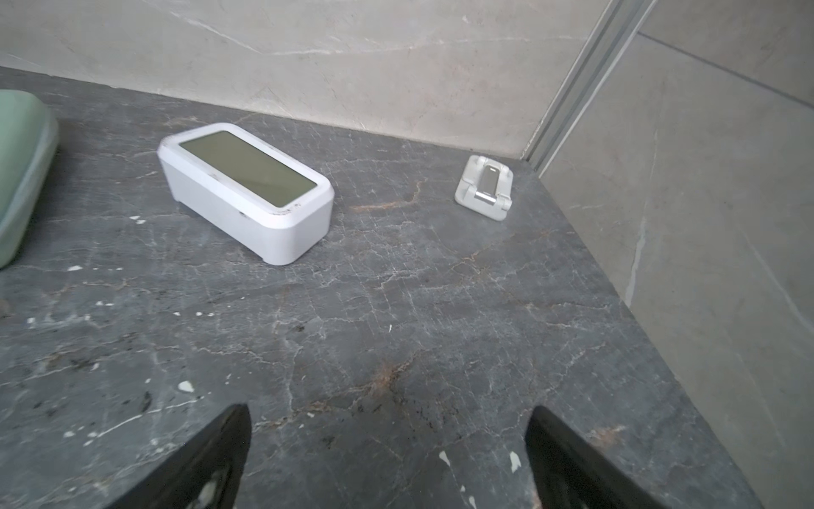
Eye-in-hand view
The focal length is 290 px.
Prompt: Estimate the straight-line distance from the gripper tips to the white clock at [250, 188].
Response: My estimate: 19.0 cm.

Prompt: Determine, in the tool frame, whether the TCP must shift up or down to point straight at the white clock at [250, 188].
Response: Move the gripper up.

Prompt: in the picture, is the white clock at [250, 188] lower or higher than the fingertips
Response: The white clock at [250, 188] is higher in the picture.

